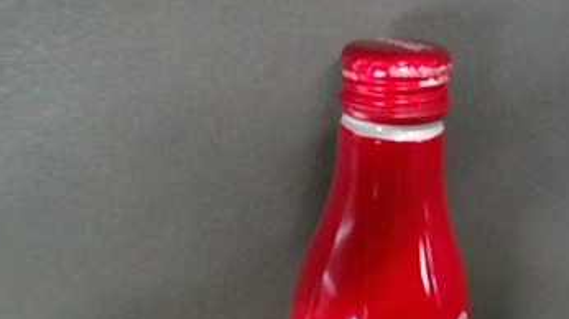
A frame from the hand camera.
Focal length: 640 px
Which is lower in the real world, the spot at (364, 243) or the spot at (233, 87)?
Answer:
spot at (233, 87)
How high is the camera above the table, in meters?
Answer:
0.180
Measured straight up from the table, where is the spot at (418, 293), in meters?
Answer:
0.040
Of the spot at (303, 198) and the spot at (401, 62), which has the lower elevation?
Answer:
spot at (303, 198)
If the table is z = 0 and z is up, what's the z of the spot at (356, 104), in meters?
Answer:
0.028
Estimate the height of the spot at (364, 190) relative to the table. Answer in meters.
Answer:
0.032
